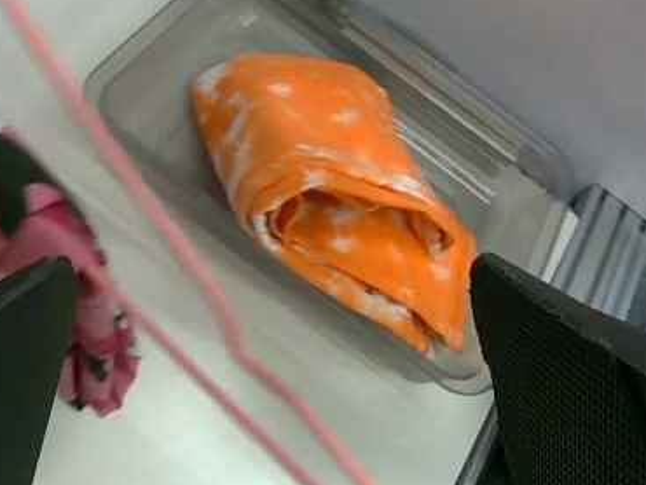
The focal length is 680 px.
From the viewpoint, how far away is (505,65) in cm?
78.1

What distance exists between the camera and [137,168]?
0.617 m

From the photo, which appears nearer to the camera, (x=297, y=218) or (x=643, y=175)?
(x=297, y=218)

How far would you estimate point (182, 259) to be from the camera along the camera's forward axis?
0.611 m

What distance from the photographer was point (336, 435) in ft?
1.986

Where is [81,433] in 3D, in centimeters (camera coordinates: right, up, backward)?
(-18.7, -14.7, -52.3)

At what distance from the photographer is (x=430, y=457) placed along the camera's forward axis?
63.1 centimetres

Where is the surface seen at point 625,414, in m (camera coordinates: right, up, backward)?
(0.037, -0.021, -0.088)

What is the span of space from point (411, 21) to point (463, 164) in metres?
0.183

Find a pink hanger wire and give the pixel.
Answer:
(170, 229)

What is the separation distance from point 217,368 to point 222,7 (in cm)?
38.5

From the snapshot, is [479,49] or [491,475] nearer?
[491,475]

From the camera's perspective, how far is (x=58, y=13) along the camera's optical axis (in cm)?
66.3

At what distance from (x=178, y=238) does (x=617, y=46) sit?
481 mm

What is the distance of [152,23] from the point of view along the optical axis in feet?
1.941

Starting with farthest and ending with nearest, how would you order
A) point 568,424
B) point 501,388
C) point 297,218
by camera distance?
point 297,218, point 501,388, point 568,424

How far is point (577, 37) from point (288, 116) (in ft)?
1.124

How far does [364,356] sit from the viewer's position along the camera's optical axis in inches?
25.37
